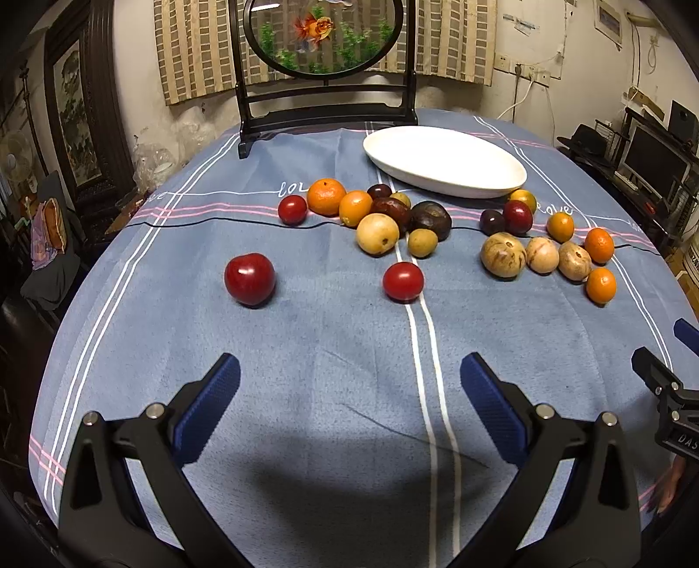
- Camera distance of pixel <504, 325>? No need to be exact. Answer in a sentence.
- The camera is separated from pixel <504, 325> by 19 cm.
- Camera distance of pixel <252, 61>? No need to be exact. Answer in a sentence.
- The camera is separated from pixel <252, 61> by 74 cm.
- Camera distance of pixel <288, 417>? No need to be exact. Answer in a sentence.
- The camera is separated from pixel <288, 417> by 15 cm.
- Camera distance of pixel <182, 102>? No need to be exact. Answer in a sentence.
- The camera is separated from pixel <182, 102> by 91 cm.
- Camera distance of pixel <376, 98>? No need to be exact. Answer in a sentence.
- The camera is separated from pixel <376, 98> by 98 cm.
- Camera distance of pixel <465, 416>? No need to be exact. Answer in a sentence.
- The camera is separated from pixel <465, 416> by 14 cm.
